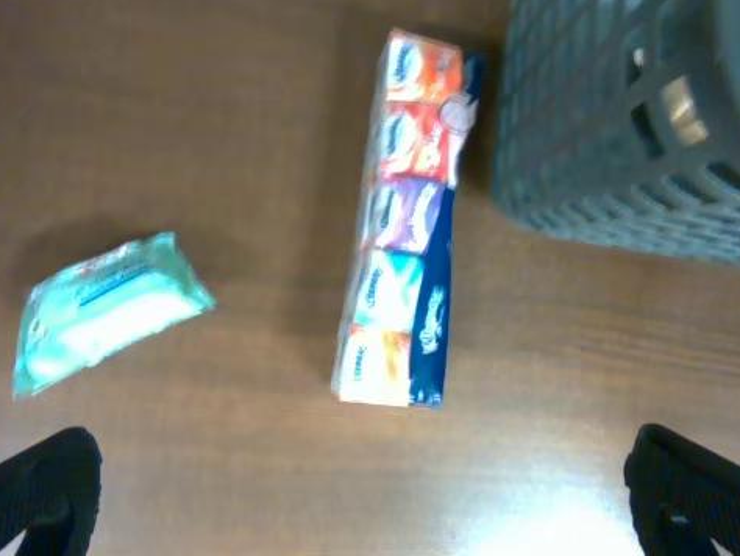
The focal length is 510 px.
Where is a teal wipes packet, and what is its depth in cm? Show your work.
Position in the image: (133, 291)
Edge pixels: (74, 266), (115, 350)
Size in pixels = √((115 - 74)² + (350 - 266)²) = 93 px
Real size ≈ 6.2 cm
Depth = focal length · real size / size in pixels = 510 · 6.2 / 93 = 34.0 cm
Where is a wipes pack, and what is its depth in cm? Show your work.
Position in the image: (389, 370)
Edge pixels: (386, 403), (428, 39)
Size in pixels = √((428 - 386)² + (403 - 39)²) = 366 px
Real size ≈ 26.2 cm
Depth = focal length · real size / size in pixels = 510 · 26.2 / 366 = 36.5 cm
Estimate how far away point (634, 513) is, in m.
0.090
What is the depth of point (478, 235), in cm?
42.8
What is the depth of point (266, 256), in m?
0.388
